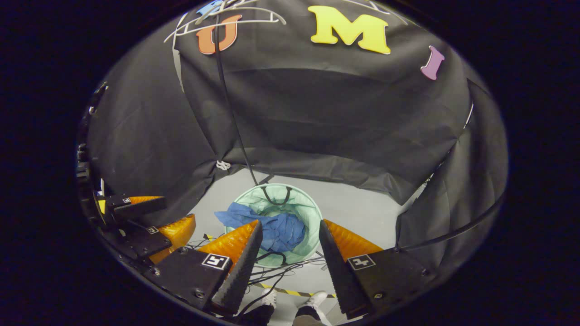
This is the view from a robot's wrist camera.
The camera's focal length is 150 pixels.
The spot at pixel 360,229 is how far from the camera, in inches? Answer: approximately 33.4 inches
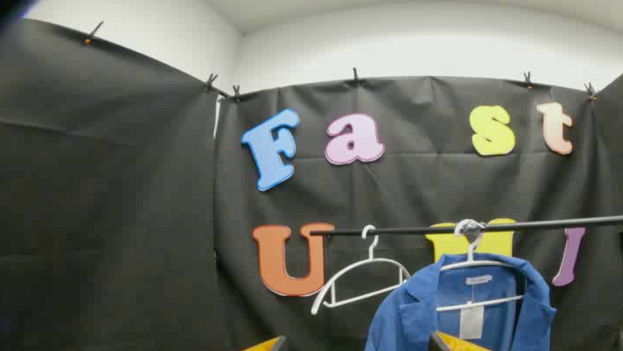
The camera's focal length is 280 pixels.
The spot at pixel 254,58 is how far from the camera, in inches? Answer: approximately 73.8 inches
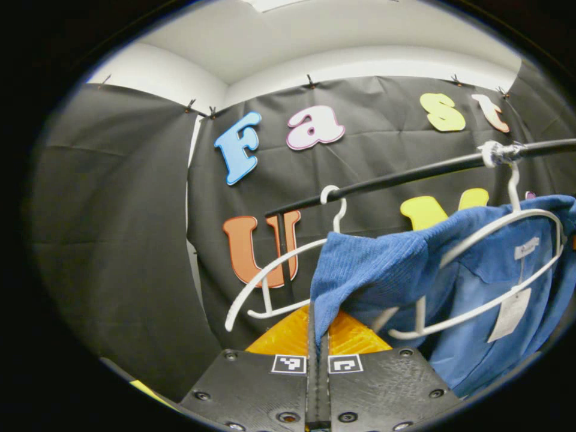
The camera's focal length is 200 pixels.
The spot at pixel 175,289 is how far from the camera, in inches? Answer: approximately 22.8 inches
